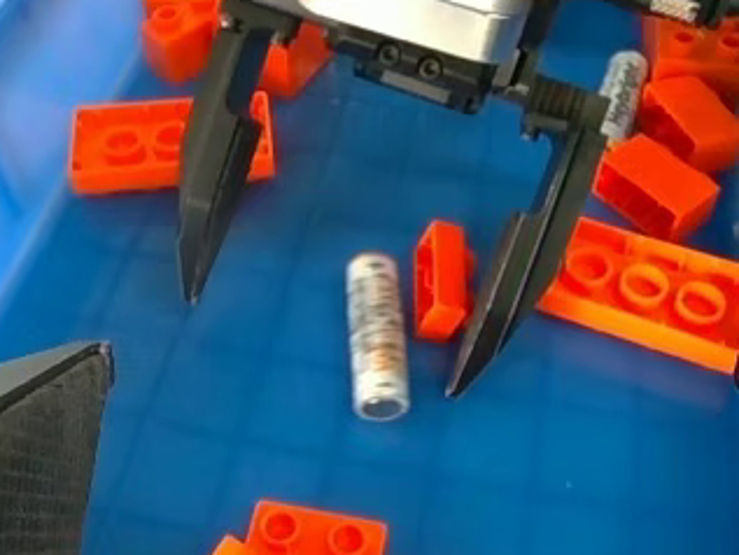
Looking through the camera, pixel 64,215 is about 10.6 inches away.
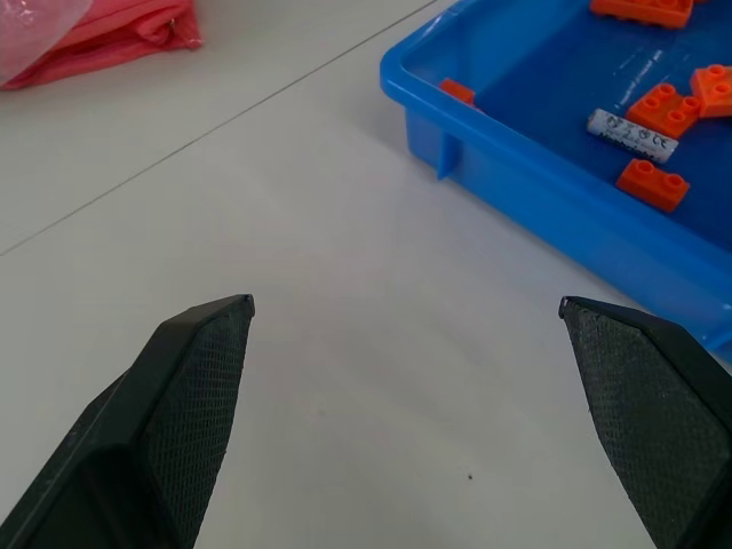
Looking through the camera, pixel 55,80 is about 12.9 inches away.
